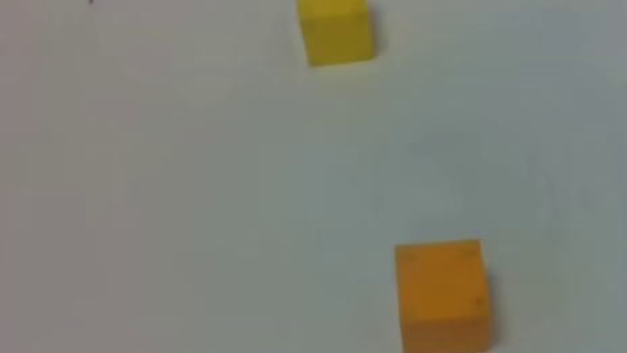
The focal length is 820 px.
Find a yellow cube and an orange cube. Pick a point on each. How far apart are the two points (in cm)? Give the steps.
Yellow cube: at (334, 14), depth ≈ 46.8 cm
Orange cube: at (443, 298), depth ≈ 35.9 cm
Gap across the image ≈ 16.0 cm
Depth gap = 46.8 - 35.9 = 10.9 cm
Distance = √(gap across the image² + depth gap²) = √(16.0² + 10.9²) = 19.4 cm
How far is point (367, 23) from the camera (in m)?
0.477
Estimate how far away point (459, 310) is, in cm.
35.5
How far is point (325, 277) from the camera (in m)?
0.406
